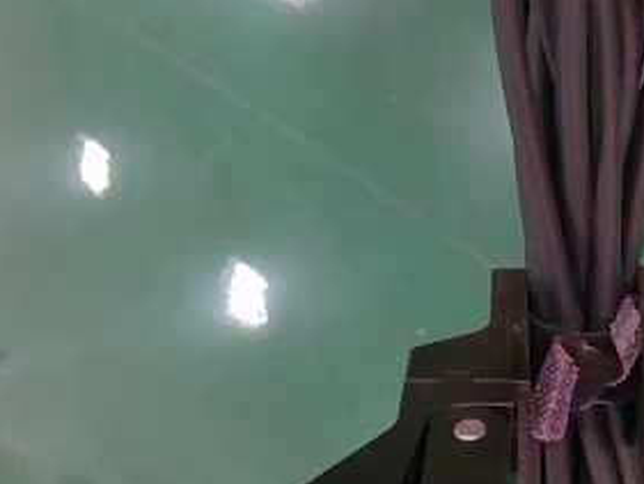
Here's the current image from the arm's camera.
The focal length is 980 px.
Taking depth into account, what's the distance between the surface at (521, 8) and the surface at (580, 299)? approximately 5 cm
What's the distance between the surface at (622, 278) and the surface at (580, 175)? approximately 2 cm
Based on this photo, what's the distance between the surface at (521, 60) and the surface at (619, 427)? approximately 6 cm
Depth estimate for the surface at (521, 8), please. approximately 14 cm
